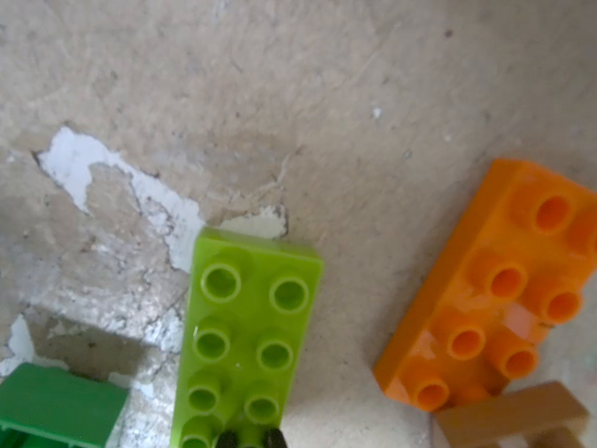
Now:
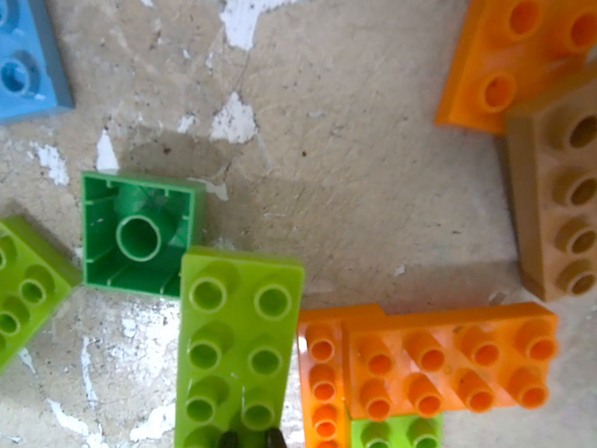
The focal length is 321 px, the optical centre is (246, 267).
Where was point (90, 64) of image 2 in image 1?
[9, 251]
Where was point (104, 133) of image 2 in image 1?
[20, 317]
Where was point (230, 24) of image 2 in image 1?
[175, 248]
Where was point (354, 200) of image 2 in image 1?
[285, 419]
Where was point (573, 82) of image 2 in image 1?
[499, 415]
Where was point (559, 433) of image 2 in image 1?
out of view
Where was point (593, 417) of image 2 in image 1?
out of view
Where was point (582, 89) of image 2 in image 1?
[503, 435]
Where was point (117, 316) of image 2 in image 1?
out of view
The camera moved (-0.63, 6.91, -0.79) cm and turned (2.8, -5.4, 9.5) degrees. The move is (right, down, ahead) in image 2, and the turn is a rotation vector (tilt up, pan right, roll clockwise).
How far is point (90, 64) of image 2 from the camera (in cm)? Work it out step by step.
In image 1: (9, 251)
Lens distortion: small, but non-square pixels can throw off triangulation
Estimated depth ~ 10.0 cm
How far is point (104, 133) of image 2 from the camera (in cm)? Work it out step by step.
In image 1: (20, 317)
Lens distortion: small, but non-square pixels can throw off triangulation
Estimated depth ~ 10.6 cm
